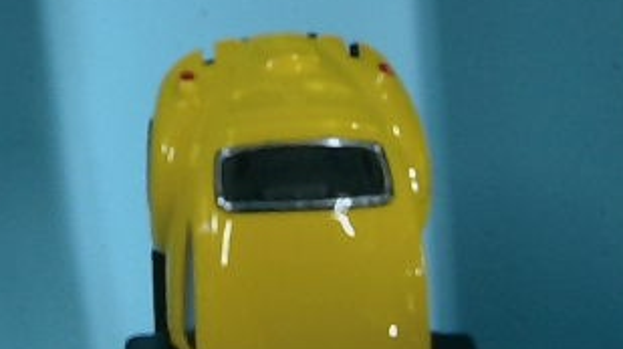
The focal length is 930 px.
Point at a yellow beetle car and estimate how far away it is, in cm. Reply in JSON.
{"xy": [291, 172], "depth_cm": 13.4}
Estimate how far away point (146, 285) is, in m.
0.261
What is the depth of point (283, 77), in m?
0.147
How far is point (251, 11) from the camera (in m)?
0.250
